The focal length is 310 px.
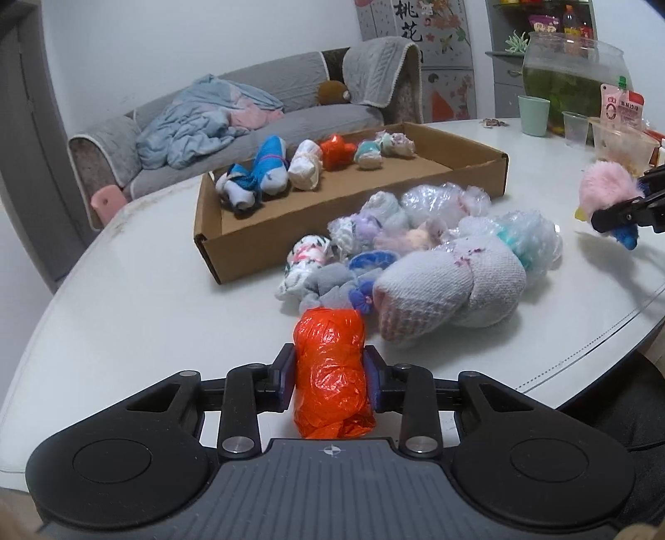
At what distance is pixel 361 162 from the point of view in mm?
386

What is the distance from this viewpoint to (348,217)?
0.243 metres

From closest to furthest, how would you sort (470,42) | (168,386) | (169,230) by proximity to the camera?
1. (168,386)
2. (169,230)
3. (470,42)

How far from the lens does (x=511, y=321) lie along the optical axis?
166 millimetres

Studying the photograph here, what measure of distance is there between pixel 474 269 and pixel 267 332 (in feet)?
0.434

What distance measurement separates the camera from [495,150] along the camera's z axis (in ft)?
0.898

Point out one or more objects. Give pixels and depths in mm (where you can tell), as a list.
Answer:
- cardboard tray [299,220]: 237 mm
- glass jar [570,79]

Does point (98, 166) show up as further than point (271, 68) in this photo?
No

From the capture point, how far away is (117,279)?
0.298m

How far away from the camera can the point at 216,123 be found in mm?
1141

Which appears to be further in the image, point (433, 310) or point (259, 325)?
point (259, 325)

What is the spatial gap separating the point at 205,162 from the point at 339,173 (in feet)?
3.034

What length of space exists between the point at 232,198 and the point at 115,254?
0.201 metres

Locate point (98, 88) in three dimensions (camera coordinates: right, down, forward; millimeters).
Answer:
(-1414, -1134, 1197)

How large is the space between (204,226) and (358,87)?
1364 mm

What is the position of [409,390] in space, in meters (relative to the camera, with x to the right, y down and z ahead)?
(0.023, 0.033, 0.084)

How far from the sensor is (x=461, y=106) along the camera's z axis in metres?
1.436

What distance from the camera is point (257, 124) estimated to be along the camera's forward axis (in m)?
1.300
